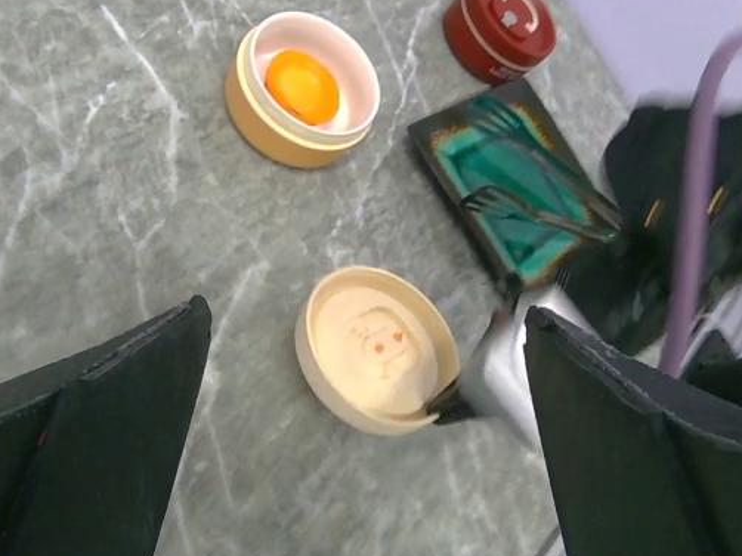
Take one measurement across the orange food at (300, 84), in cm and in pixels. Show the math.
Physical size ≈ 6.4 cm
Opposite edges: (269, 61), (337, 112)
Size in pixels = √((337 - 269)² + (112 - 61)²) = 85 px
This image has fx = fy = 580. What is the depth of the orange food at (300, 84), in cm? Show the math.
Depth = focal length × physical size / size in pixels = 580 × 6.4 / 85 = 43.7 cm
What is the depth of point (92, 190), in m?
0.37
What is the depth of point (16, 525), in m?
0.07
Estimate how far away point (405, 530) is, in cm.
41.0
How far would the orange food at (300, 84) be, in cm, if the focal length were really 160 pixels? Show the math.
Depth = focal length × physical size / size in pixels = 160 × 6.4 / 85 = 12.0 cm
